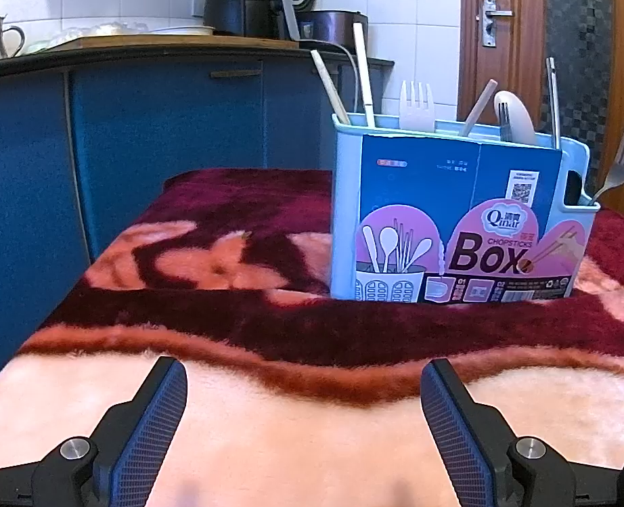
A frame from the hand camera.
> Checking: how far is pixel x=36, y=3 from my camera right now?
Roughly 0.742 m from the viewpoint.
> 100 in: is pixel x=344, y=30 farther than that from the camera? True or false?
false
